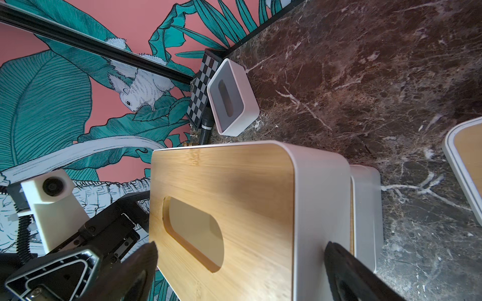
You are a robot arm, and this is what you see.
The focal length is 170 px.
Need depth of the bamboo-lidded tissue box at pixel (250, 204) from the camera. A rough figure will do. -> 94 mm from the camera.
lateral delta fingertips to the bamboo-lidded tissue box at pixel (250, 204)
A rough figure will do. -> Best guess: 6 mm right.
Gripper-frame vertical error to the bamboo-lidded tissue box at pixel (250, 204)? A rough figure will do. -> Target offset 23 mm up.
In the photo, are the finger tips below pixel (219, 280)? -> No.
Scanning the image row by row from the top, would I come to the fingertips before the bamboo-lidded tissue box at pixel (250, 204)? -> No.
